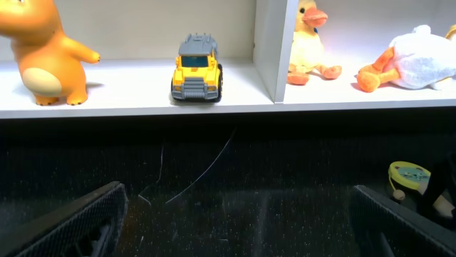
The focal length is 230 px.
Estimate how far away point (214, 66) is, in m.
0.284
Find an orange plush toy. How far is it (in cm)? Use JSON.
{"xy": [50, 54], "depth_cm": 26.2}
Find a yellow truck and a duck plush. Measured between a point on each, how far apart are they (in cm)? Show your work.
Yellow truck: at (197, 82), depth ≈ 27.0 cm
Duck plush: at (415, 65), depth ≈ 30.6 cm
Offset in the image plane ≈ 29.0 cm
Depth offset = 30.6 − 27.0 = 3.6 cm
Total distance = √(offset in the image plane² + depth offset²) = √(29.0² + 3.6²) = 29.2 cm
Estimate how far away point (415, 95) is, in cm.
31.4
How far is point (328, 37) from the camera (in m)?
0.407
